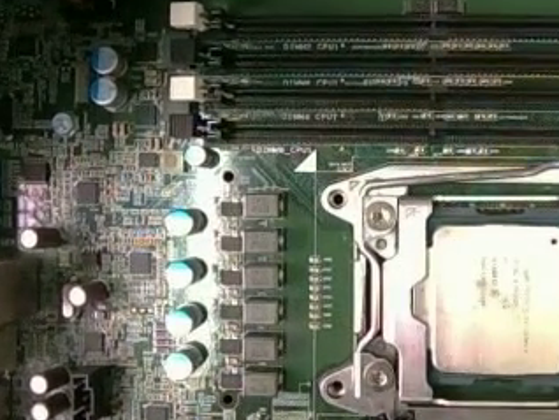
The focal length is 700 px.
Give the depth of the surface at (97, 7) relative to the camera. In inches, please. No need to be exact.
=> 8 inches
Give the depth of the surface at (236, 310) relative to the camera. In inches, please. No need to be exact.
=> 8 inches
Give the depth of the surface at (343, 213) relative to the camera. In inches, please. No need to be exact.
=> 8 inches
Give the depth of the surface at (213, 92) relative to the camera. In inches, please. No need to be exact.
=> 8 inches
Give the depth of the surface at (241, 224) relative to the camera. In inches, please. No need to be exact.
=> 8 inches
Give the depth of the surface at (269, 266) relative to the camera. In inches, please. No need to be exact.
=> 8 inches
